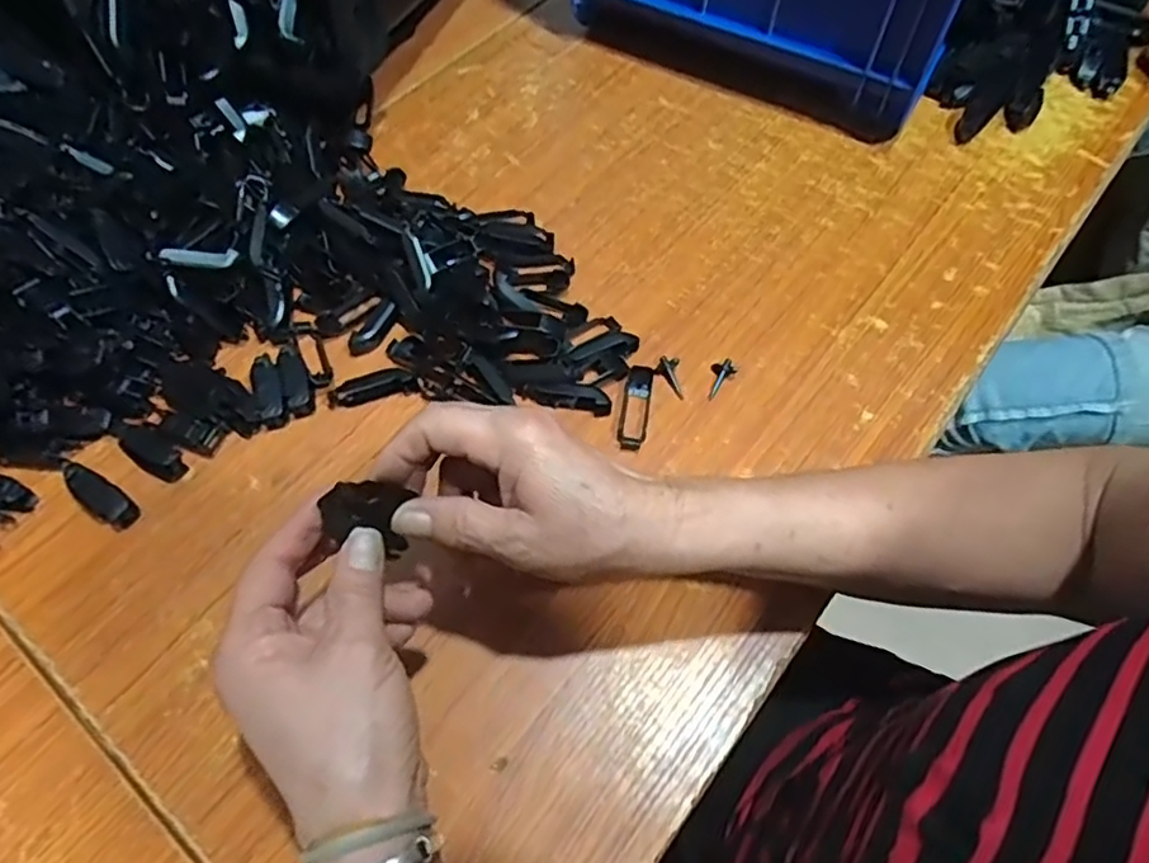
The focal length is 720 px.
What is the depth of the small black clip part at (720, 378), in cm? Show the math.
Endpoints: (736, 366), (708, 397)
True span: about 2.8 cm
Span in pixels = sqrt((736 - 708)^2 + (397 - 366)^2) = 42 px
Depth = focal length * true span / span in pixels = 720 * 2.8 / 42 = 48.0 cm
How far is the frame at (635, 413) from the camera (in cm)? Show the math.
Endpoints: (641, 366), (628, 450)
True span: about 5.5 cm
Span in pixels = sqrt((641 - 628)^2 + (450 - 366)^2) = 85 px
Depth = focal length * true span / span in pixels = 720 * 5.5 / 85 = 46.6 cm
